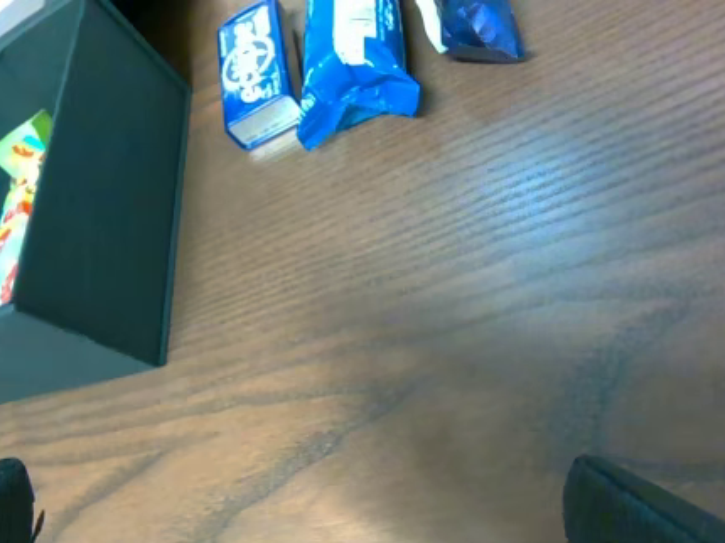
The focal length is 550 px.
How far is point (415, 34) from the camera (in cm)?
25.6
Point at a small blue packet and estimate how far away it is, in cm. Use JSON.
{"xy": [359, 86], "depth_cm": 22.5}
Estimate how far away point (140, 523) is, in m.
0.227
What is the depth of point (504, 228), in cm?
19.6
